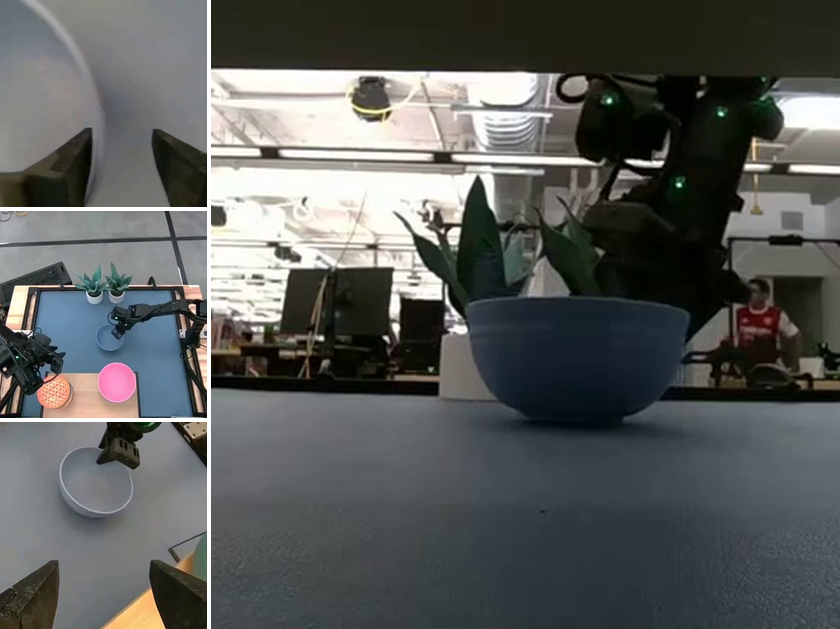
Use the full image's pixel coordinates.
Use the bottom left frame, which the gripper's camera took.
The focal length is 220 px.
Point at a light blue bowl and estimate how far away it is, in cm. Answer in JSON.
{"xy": [96, 489], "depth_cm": 50.1}
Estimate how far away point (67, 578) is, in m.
0.411
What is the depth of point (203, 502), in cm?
60.3
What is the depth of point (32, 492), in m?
0.448
